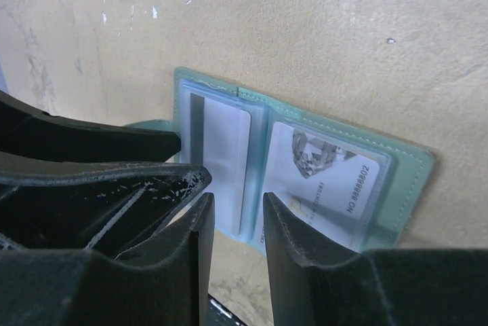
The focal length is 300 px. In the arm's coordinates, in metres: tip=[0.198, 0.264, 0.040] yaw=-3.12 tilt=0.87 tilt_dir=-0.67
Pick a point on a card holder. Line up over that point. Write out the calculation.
Card holder: pixel (346, 174)
Going straight down, the gripper lands at: (266, 183)
Offset right in the image ~ 0.043 m
Offset up in the image ~ 0.018 m
Image right, in the arm's axes = (cos(yaw), sin(yaw)) = (cos(-3.12), sin(-3.12)) = (-1.000, -0.022)
Image up, in the arm's axes = (-sin(yaw), cos(yaw)) = (0.022, -1.000)
Move = offset right * image right + offset up * image up = 0.043 * (-1.000, -0.022) + 0.018 * (0.022, -1.000) = (-0.043, -0.019) m
Goal = tip + move = (0.198, 0.264) + (-0.043, -0.019) = (0.155, 0.245) m
Length of the move = sqrt((-0.043)**2 + (-0.019)**2) = 0.047 m
Lined up already (within 0.02 m)? 0.047 >= 0.02, so no
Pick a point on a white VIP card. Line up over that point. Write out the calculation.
White VIP card: pixel (322, 172)
Going straight down, the gripper lands at: (266, 183)
Offset right in the image ~ 0.032 m
Offset up in the image ~ 0.016 m
Image right, in the arm's axes = (cos(yaw), sin(yaw)) = (cos(-3.12), sin(-3.12)) = (-1.000, -0.022)
Image up, in the arm's axes = (-sin(yaw), cos(yaw)) = (0.022, -1.000)
Move = offset right * image right + offset up * image up = 0.032 * (-1.000, -0.022) + 0.016 * (0.022, -1.000) = (-0.032, -0.017) m
Goal = tip + move = (0.198, 0.264) + (-0.032, -0.017) = (0.166, 0.247) m
Length of the move = sqrt((-0.032)**2 + (-0.017)**2) = 0.036 m
Lined up already (within 0.02 m)? 0.036 >= 0.02, so no
